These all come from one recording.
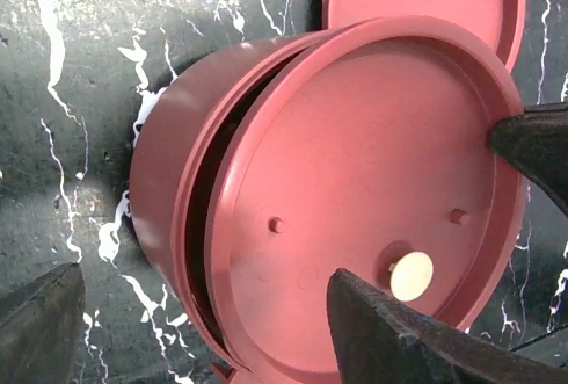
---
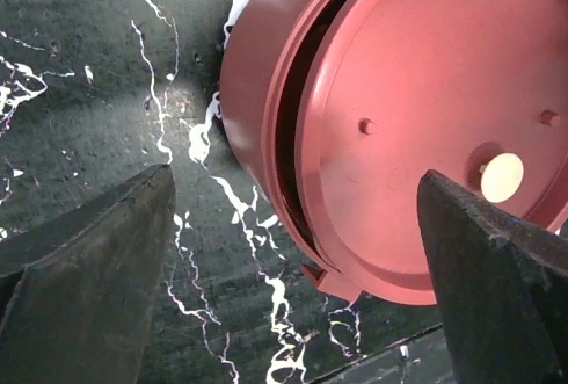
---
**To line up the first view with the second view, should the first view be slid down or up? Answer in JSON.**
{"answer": "up"}

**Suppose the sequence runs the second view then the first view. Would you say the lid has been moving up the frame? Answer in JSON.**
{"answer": "no"}

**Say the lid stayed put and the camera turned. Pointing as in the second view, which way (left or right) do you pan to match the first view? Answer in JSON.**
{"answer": "right"}

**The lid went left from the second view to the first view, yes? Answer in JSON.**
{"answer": "yes"}

